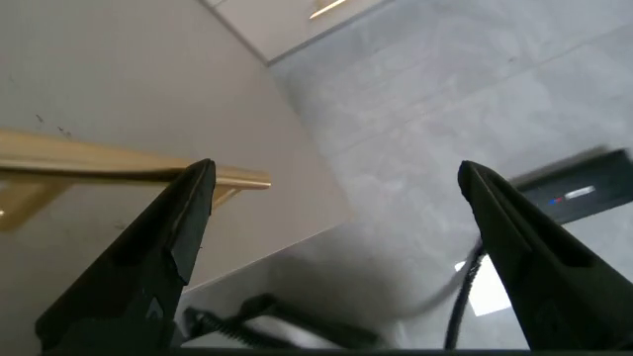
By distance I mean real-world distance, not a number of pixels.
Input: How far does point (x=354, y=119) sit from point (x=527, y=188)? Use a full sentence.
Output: The estimated distance from point (x=354, y=119) to point (x=527, y=188) is 38.5 centimetres.
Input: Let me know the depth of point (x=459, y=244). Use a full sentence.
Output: The picture puts point (x=459, y=244) at a depth of 65.8 centimetres.
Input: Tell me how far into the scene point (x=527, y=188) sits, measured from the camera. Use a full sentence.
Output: Point (x=527, y=188) has a depth from the camera of 62.8 centimetres.
